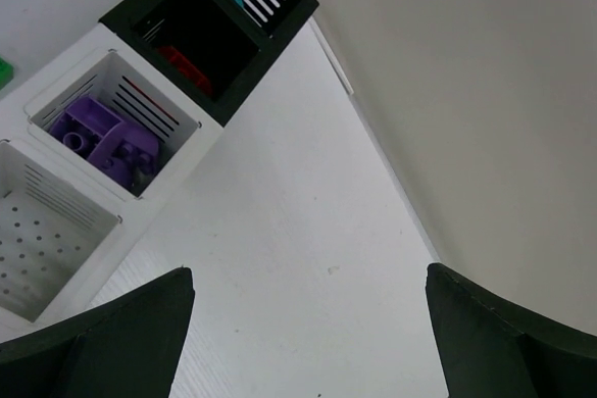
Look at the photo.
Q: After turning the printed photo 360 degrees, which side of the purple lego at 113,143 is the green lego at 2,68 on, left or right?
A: left
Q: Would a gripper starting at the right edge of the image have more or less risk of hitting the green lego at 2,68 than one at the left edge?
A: less
